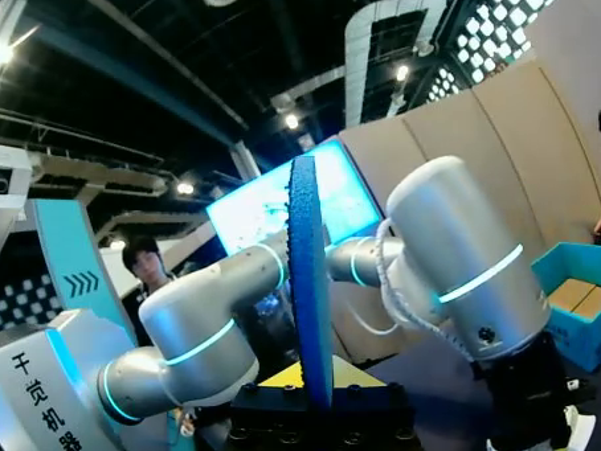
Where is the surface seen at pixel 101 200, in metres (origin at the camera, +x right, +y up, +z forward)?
(-4.627, 0.712, 5.260)

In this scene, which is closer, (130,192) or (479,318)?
(479,318)

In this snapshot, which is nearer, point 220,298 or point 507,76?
point 220,298

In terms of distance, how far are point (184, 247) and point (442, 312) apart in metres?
2.587

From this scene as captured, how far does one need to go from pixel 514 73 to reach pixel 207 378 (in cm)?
299.8

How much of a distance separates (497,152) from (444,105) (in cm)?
63.8

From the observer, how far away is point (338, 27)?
411.3cm

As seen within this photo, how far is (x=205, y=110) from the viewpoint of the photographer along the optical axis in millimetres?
4998

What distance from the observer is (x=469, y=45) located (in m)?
3.823

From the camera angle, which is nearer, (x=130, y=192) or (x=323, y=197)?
(x=323, y=197)

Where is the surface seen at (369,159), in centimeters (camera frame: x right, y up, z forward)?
(50.4, 49.7, 198.0)

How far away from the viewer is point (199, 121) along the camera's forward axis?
4933mm

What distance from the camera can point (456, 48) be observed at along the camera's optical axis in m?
4.277

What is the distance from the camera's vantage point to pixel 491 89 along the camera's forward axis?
1900 mm

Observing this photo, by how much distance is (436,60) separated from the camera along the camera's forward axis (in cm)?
493.4

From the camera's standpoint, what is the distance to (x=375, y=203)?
6.296 ft

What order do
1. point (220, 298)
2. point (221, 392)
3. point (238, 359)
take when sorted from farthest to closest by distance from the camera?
point (220, 298)
point (238, 359)
point (221, 392)

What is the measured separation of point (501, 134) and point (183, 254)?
124.58 inches

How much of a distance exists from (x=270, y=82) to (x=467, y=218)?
18.878ft

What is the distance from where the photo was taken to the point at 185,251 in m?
2.487

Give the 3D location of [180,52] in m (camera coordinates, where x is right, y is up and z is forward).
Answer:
(-1.903, 2.743, 3.458)

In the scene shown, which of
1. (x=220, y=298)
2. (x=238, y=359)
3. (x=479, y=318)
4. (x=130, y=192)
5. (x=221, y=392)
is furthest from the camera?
(x=130, y=192)

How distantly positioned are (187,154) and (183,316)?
21.282 feet
